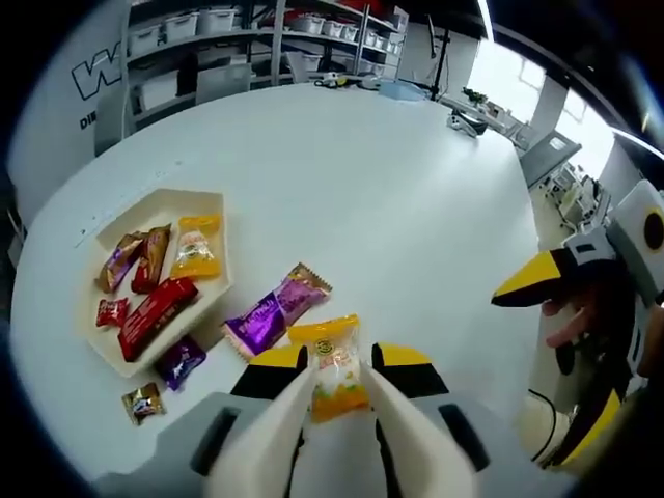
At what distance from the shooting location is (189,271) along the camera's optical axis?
154mm

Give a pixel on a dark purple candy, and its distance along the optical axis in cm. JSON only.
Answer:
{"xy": [178, 360], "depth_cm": 11.4}

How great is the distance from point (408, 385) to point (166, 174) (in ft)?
1.37

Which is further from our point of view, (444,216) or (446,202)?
(446,202)

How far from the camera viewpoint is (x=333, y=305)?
0.17m

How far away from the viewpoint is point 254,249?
0.20m

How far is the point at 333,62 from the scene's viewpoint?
2399 mm

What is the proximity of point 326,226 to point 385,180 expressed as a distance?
0.14 m

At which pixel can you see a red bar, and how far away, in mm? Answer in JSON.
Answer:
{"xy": [155, 314], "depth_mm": 122}

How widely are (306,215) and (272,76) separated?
225.2 cm

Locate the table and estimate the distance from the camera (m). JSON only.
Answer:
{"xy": [342, 176], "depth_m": 0.298}

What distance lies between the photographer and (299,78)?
4.798 feet

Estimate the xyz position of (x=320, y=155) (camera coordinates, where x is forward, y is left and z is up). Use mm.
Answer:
(336, 27, 154)

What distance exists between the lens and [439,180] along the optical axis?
1.107ft

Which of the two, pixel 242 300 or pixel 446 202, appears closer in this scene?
pixel 242 300

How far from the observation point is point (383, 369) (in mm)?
75

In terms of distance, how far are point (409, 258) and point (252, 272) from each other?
151 mm

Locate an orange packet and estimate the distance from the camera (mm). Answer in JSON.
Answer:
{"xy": [195, 249], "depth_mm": 162}

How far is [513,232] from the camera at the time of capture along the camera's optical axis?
0.901 ft

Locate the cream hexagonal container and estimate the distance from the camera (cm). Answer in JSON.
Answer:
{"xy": [203, 202], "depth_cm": 20.1}

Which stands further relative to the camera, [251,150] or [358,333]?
[251,150]

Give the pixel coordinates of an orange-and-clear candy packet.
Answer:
(335, 365)

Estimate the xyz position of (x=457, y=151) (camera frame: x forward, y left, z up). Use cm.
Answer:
(46.8, -31.5, 25.2)
